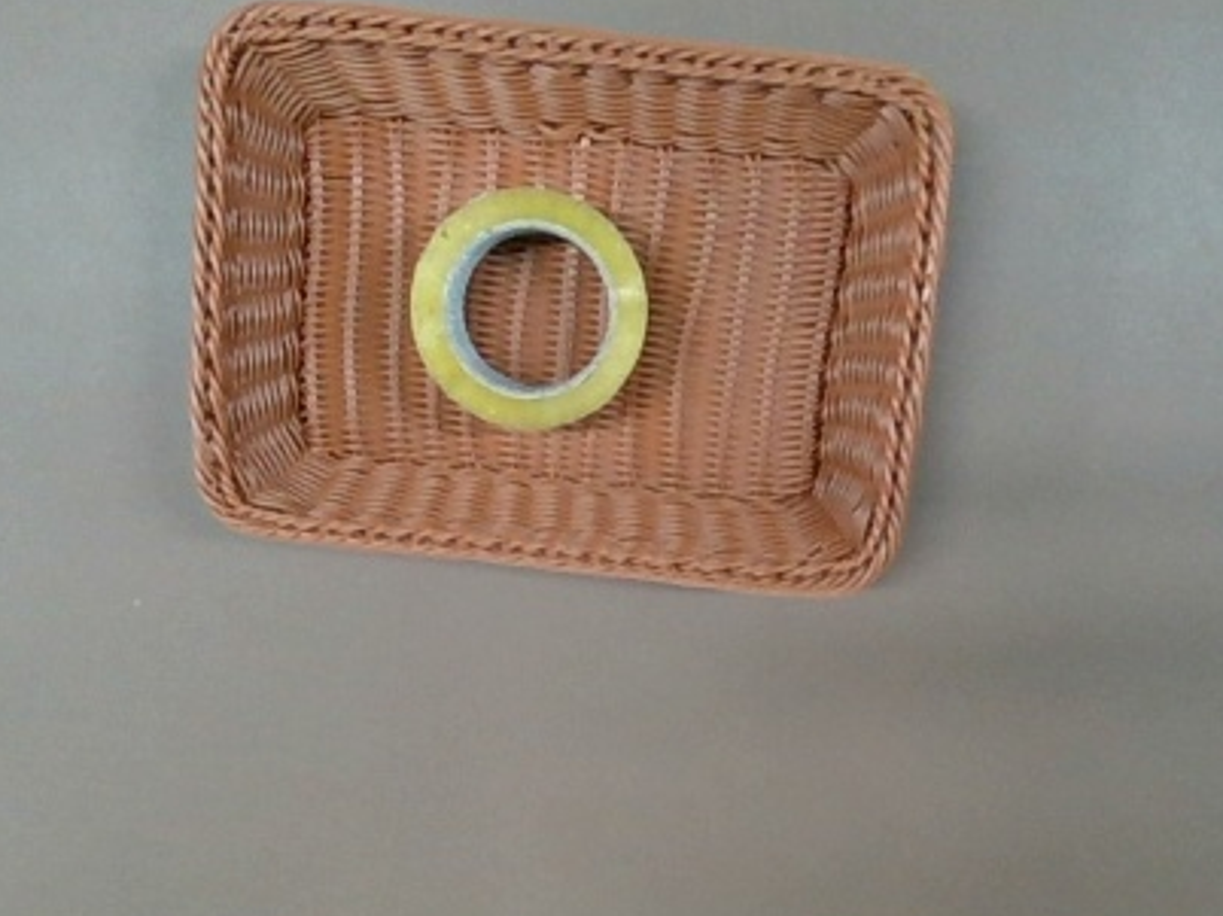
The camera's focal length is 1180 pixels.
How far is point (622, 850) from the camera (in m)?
0.67
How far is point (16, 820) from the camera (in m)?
0.68
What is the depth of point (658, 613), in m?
0.64
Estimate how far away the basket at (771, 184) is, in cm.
55.3
